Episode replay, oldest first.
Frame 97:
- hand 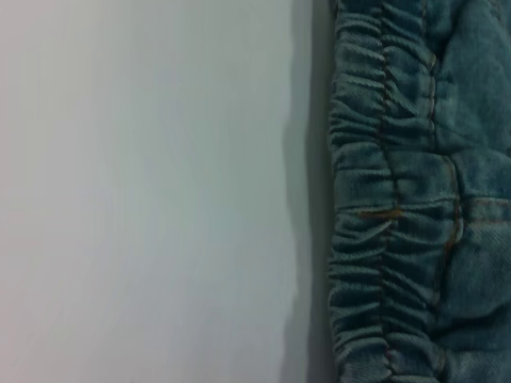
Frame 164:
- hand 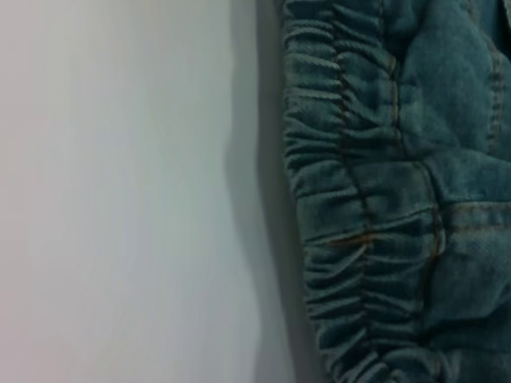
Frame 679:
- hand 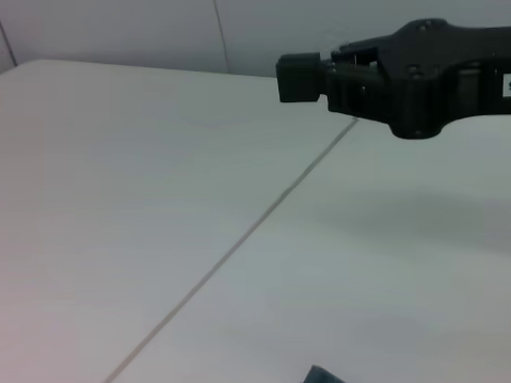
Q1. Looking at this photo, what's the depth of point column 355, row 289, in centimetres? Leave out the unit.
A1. 44.6

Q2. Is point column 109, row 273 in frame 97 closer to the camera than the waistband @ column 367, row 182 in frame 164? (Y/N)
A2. Y

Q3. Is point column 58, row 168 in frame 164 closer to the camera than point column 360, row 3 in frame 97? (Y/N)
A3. Y

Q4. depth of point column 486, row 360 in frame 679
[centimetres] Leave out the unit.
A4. 37.5

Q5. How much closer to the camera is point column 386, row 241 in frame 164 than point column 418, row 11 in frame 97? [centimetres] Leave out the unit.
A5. 4.8

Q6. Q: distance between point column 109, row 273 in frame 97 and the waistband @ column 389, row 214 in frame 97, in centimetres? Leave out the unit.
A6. 10.0

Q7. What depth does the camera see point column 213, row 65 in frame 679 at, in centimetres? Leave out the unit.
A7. 84.5

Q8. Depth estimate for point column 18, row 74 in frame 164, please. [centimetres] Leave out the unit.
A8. 17.0

